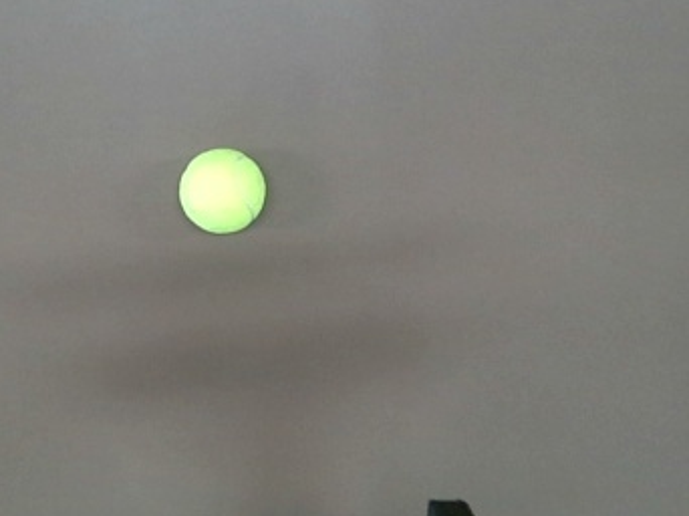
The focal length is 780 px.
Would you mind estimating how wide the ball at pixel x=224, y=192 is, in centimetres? 6.8 cm
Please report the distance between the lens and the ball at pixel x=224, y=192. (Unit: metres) 0.590 m
